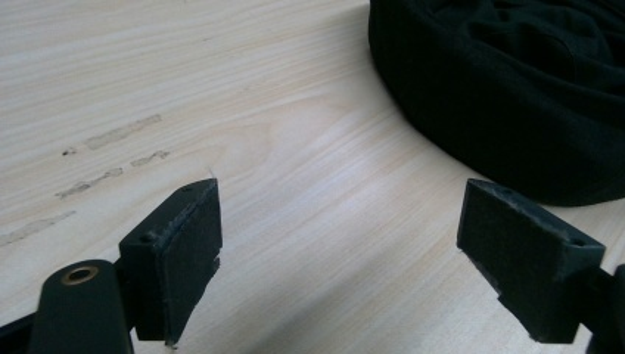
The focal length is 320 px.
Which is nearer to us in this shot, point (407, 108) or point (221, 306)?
Point (221, 306)
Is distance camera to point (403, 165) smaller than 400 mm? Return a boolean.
True
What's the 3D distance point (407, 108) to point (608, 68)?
Around 100 mm
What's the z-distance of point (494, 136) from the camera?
Around 173 mm
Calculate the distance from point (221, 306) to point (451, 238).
Around 117 mm
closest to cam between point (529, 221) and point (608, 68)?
Point (529, 221)
